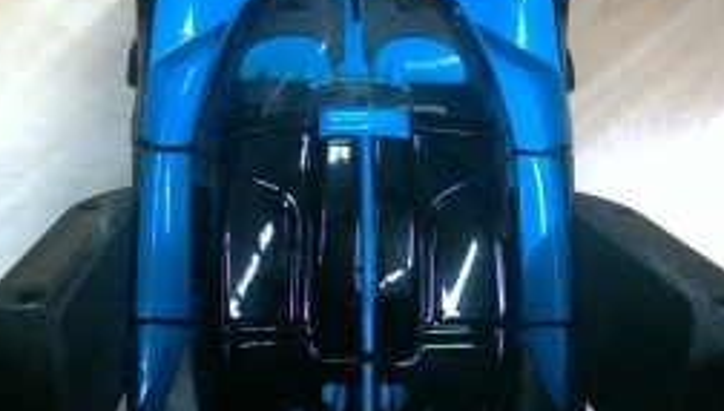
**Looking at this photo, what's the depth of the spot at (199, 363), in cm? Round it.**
8 centimeters.

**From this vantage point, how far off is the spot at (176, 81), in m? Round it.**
0.09 meters.

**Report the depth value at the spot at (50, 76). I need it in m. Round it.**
0.14 meters.

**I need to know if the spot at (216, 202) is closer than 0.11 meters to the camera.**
Yes.

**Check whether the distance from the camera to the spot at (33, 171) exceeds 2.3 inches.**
Yes.

